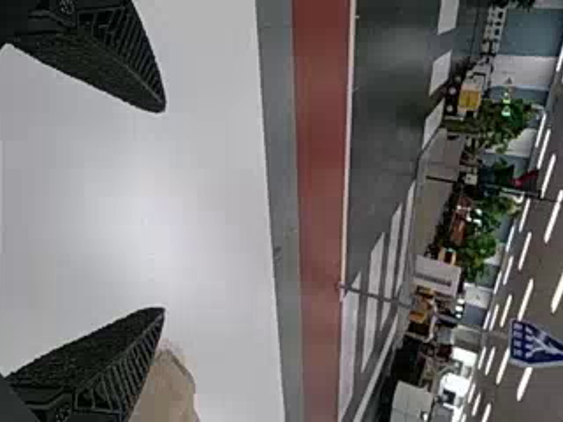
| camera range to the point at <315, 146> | 257 cm. |
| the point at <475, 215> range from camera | 1205 cm. |
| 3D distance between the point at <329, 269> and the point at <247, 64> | 305 cm. |
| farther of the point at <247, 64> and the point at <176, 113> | The point at <247, 64>. |
